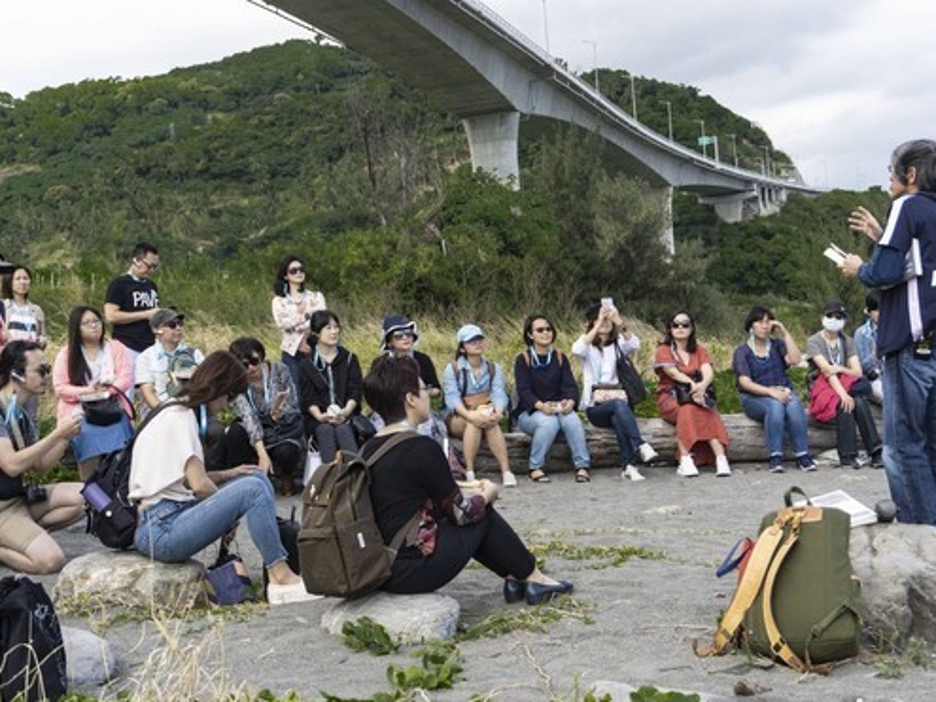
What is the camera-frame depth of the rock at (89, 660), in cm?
472.7
